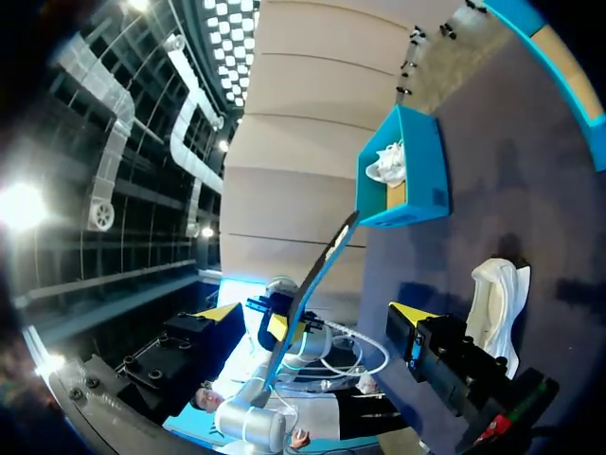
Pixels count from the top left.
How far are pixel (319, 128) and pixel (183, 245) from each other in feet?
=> 17
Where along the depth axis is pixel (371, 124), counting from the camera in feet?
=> 7
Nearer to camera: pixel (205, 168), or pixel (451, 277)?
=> pixel (451, 277)
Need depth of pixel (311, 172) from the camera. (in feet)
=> 6
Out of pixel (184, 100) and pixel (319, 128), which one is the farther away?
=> pixel (184, 100)
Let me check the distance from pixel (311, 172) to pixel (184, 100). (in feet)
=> 13
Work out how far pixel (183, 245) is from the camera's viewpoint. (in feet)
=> 17
